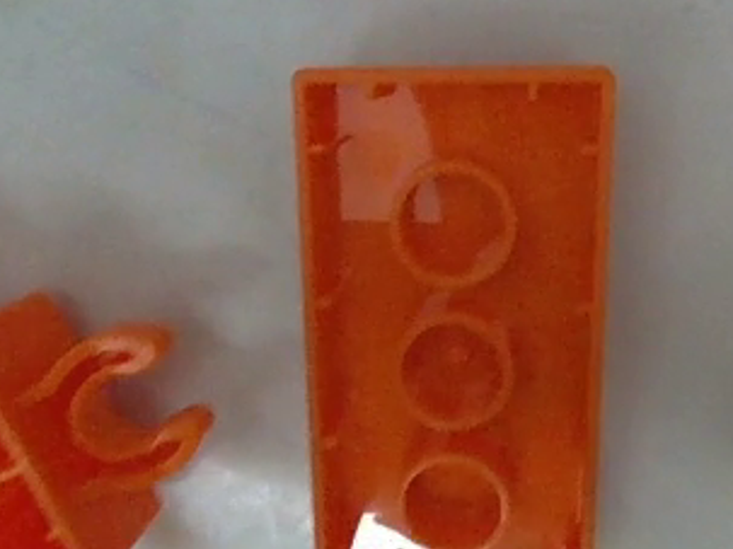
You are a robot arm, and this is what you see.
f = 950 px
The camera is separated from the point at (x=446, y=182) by 10.0 cm.
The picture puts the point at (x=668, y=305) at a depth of 10.8 cm.
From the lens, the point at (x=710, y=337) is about 10.8 cm away.
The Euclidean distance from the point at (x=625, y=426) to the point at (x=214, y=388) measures 5.1 cm.
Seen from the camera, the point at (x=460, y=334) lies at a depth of 10.3 cm.
